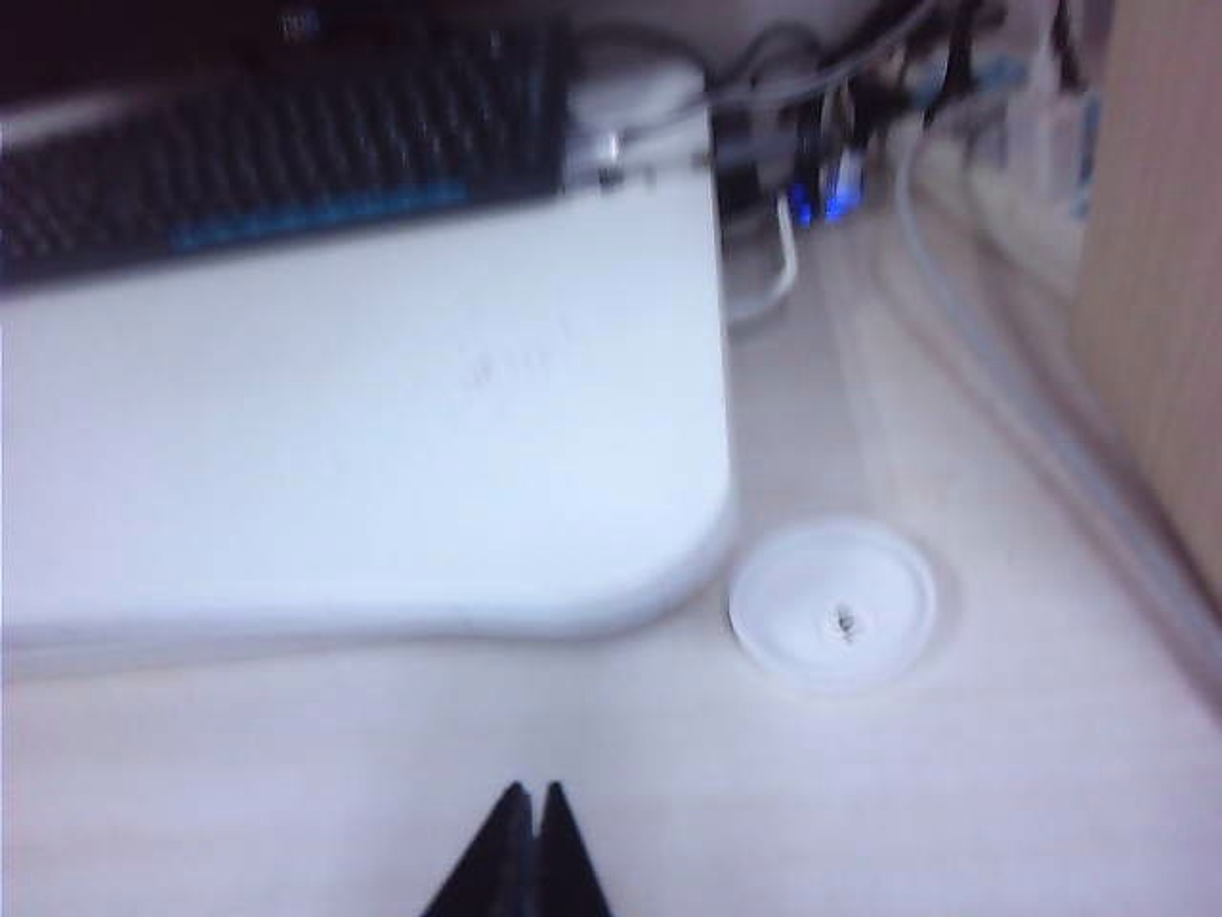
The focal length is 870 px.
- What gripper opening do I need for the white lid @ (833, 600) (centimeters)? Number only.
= 7.0
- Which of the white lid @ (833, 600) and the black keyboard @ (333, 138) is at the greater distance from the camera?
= black keyboard
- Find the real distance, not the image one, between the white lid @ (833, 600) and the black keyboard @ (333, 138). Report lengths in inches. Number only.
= 15.5
